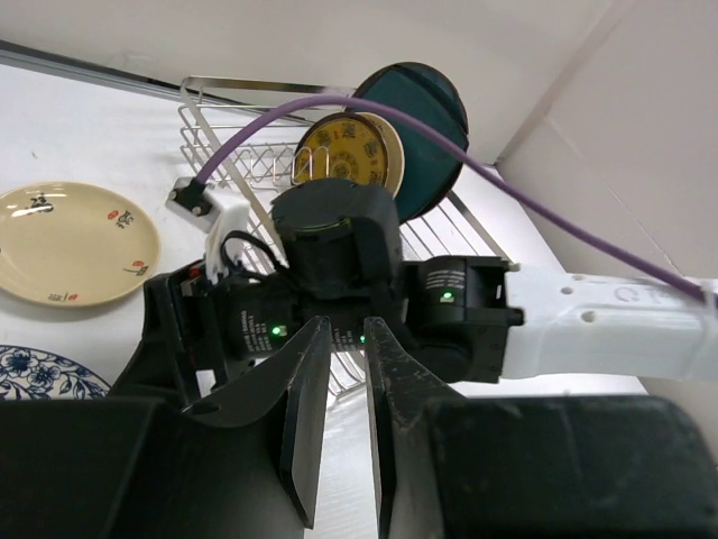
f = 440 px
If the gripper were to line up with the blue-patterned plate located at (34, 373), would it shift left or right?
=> left
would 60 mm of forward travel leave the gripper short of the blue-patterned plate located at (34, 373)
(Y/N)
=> Y
